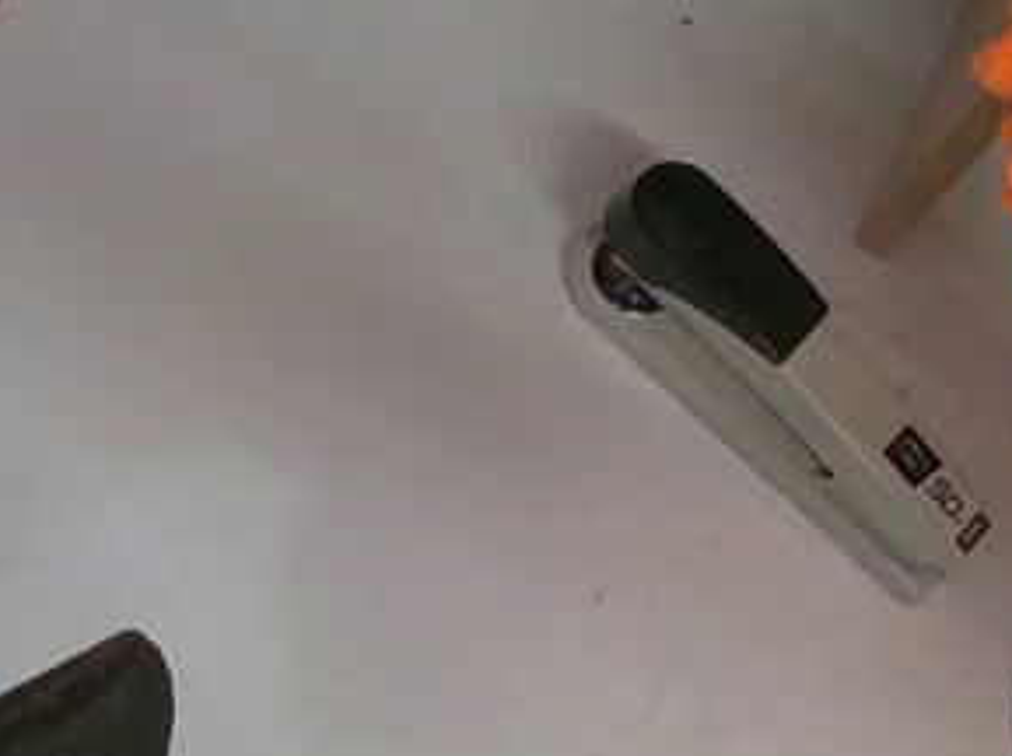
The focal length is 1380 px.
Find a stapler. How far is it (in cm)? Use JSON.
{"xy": [684, 281], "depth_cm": 38.1}
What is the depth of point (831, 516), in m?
0.418
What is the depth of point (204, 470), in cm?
38.6
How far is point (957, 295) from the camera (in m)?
0.459
